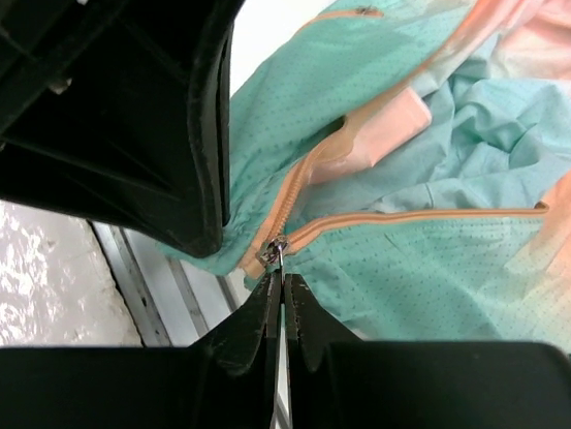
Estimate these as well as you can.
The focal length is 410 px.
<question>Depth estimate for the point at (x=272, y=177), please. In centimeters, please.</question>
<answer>approximately 19.6 cm</answer>
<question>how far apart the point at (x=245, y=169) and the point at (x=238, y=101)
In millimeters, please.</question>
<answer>approximately 57 mm</answer>
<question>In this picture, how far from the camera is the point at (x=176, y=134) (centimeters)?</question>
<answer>approximately 10.4 cm</answer>
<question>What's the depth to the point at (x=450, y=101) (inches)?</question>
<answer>approximately 14.7 in</answer>
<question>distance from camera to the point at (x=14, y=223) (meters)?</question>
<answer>approximately 0.270 m</answer>
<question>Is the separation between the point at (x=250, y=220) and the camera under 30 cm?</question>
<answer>yes</answer>
